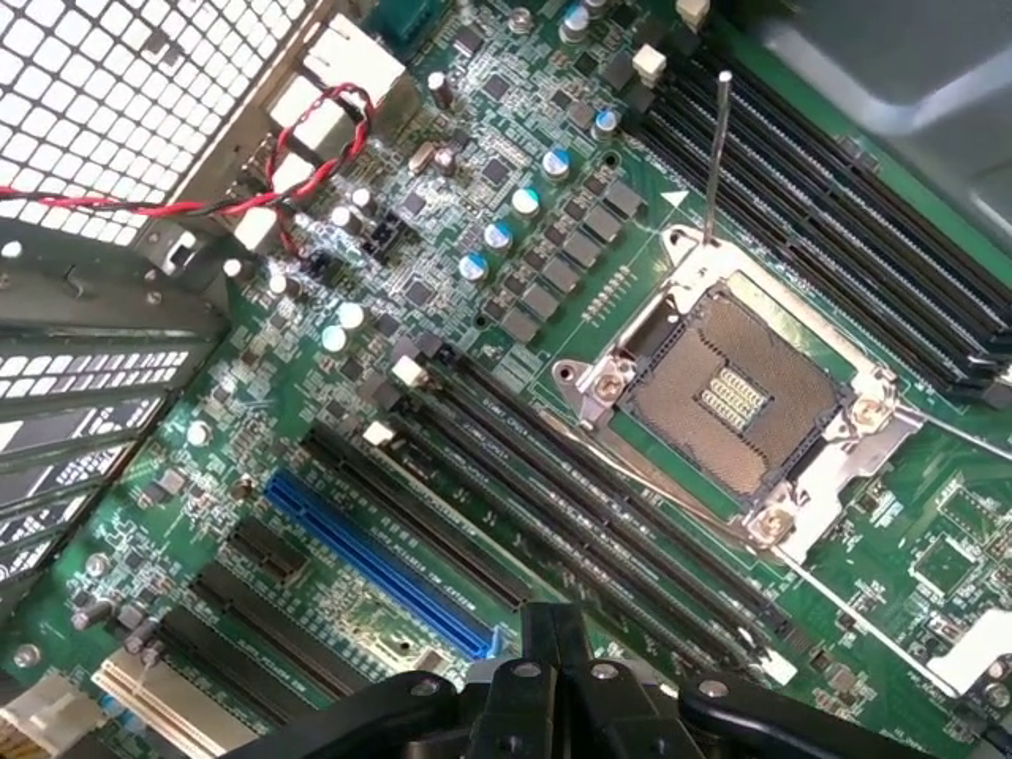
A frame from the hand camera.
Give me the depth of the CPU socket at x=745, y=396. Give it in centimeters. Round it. 21
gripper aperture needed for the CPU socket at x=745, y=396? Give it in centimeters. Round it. 6
